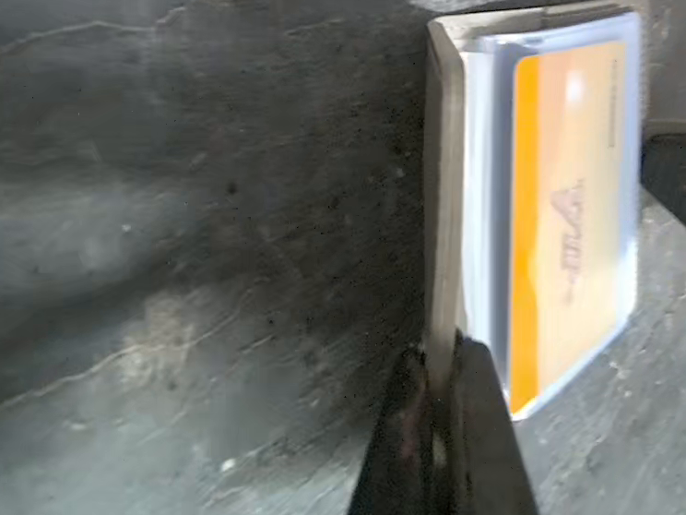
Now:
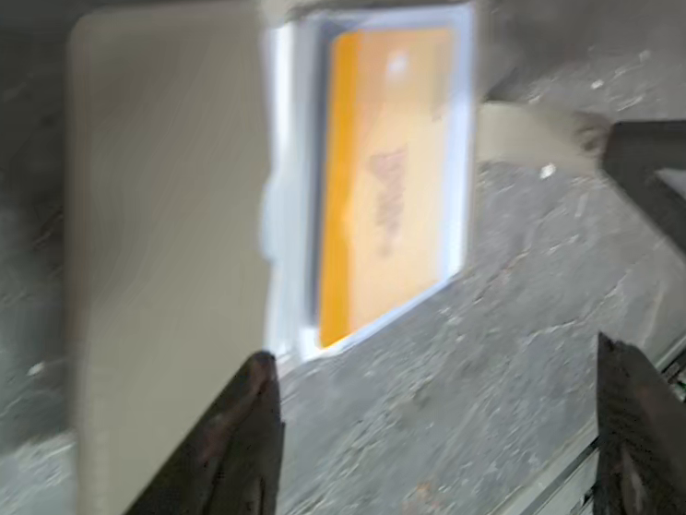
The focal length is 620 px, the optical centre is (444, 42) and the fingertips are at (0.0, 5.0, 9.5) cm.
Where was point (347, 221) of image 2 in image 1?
[533, 266]
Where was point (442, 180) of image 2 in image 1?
[617, 216]
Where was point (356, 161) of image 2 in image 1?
[540, 199]
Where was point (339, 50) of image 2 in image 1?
[520, 77]
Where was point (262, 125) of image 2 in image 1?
[444, 168]
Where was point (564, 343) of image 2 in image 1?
out of view
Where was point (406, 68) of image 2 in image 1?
[582, 93]
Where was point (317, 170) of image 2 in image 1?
[502, 213]
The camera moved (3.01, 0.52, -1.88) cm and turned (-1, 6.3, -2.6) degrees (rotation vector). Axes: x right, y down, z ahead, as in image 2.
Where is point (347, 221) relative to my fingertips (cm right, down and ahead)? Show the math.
Match in image 1: (533, 266)
Lens distortion: small
Without the rotation = (533, 266) rotated by (1, -6.3, 2.6) degrees = (454, 254)
Shift in x = 454 - 347 = 107 px
Pixels from centre = 454 - 444 = 10 px
Depth = (focal length × move right - pixels from centre × move ahead) / shift = (620 × 3.01 - 10 × (-1.88)) / 107 = (1866.2 - (-18.8)) / 107 = 1885 / 107 = 17.6 cm
Right of the camera ≈ -2.8 cm
Down from the camera ≈ 4.8 cm
From the fingertips = (right, down, depth) - fingertips = (-2.8, 4.8, 17.6) - (0.0, 5.0, 9.5) = (-2.8, -0.2, 8.1) cm
Between the fingers? no
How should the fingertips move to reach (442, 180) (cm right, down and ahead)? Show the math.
Match in image 1: (617, 216)
Lens distortion: small
Without the rotation = (617, 216) rotated by (1, -6.3, 2.6) degrees = (537, 206)
Shift in x = 537 - 442 = 95 px
Pixels from centre = 537 - 444 = 93 px
Depth = (focal length × move right - pixels from centre × move ahead) / shift = (620 × 3.01 - 93 × (-1.88)) / 95 = (1866.2 - (-174.84)) / 95 = 2041.04 / 95 = 21.5 cm
Right of the camera ≈ -0.1 cm
Down from the camera ≈ 4.5 cm
From the fingertips = (right, down, depth) - fingertips = (-0.1, 4.5, 21.5) - (0.0, 5.0, 9.5) = (-0.1, -0.5, 12.0) cm
Between the fingers? no
